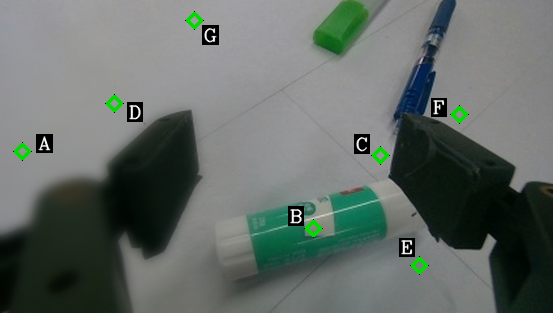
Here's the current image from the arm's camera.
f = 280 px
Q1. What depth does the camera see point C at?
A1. 16.1cm

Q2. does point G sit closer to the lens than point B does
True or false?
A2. false

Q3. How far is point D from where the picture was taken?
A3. 17.5cm

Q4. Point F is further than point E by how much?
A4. 4.2cm

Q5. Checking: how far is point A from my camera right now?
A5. 15.8cm

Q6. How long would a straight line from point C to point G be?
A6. 16.8cm

